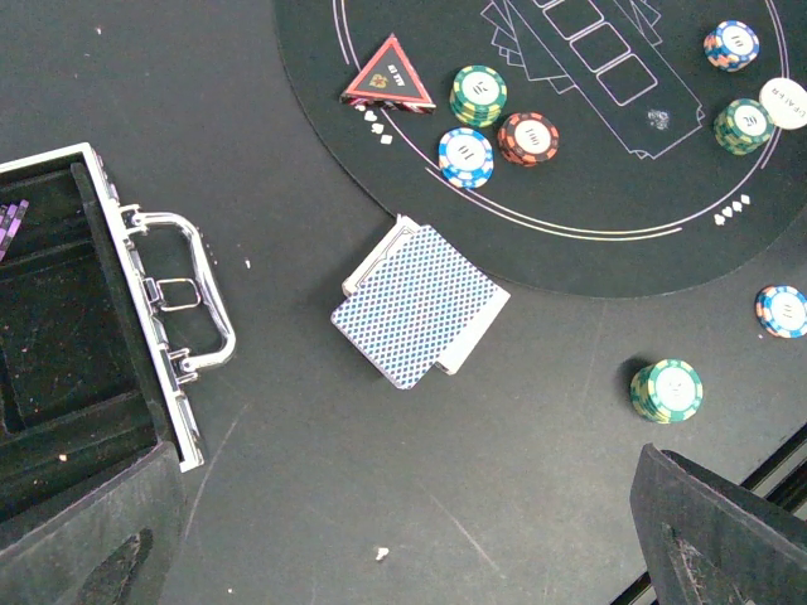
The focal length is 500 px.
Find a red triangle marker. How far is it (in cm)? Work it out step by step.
Pixel: (388, 76)
Edges: (366, 65), (422, 112)
Size in pixels = √((422 − 366)² + (112 − 65)²) = 73 px
True size ≈ 5.3 cm
Depth = focal length × true size / size in pixels = 500 × 5.3 / 73 = 36.3 cm
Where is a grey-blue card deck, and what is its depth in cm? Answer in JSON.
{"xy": [419, 303], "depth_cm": 29.8}
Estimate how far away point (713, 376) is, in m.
0.356
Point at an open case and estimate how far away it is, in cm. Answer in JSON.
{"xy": [76, 378], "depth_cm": 28.9}
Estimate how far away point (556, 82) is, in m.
0.392
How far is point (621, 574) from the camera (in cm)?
31.6
